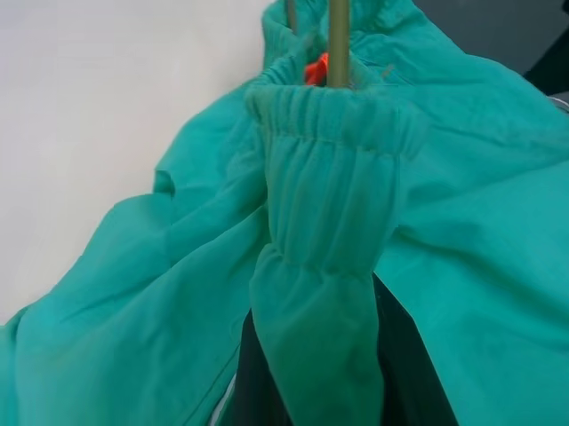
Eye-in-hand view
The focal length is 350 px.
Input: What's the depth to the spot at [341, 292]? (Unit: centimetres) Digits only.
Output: 6.2
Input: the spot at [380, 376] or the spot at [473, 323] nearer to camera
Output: spot at [380, 376]
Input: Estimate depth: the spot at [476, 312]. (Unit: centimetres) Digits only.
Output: 11.0
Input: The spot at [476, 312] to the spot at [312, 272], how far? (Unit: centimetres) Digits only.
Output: 7.5
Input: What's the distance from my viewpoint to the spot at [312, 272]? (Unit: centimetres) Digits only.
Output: 6.5
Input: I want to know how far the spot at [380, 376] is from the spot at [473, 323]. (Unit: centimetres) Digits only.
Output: 6.4
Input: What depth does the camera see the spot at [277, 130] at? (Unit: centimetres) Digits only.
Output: 6.9
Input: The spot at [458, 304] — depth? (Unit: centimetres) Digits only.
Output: 11.1
